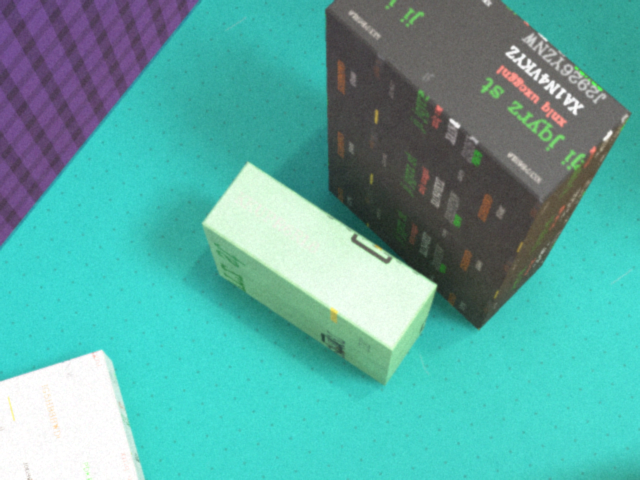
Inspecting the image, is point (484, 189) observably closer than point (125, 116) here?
Yes

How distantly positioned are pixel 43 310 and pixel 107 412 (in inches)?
2.43

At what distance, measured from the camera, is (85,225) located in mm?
545

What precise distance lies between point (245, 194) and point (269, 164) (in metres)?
0.084

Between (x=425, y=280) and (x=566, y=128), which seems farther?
(x=425, y=280)

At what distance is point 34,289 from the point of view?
1.763 feet

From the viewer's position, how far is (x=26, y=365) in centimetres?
52.8

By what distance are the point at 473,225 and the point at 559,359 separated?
0.120 meters

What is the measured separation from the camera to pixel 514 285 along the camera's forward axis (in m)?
0.501

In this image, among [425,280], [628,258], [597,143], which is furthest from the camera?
[628,258]

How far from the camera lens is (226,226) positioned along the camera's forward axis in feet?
1.527

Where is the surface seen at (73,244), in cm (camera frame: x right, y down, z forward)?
(-10.3, 0.2, 54.2)

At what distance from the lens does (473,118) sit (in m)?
0.372

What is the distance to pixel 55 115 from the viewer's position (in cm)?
129.1

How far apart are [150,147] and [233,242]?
0.107 meters

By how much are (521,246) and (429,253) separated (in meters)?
0.092

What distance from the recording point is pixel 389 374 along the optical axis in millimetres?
508

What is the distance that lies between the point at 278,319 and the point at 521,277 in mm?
102

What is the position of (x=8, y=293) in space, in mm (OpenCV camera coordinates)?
(-129, 22, 537)

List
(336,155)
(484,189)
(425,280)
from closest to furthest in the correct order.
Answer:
(484,189)
(425,280)
(336,155)

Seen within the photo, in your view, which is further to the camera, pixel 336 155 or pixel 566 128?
pixel 336 155

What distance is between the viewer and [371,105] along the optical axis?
0.417 metres

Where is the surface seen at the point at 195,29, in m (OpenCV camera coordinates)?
(-0.055, -0.092, 0.569)
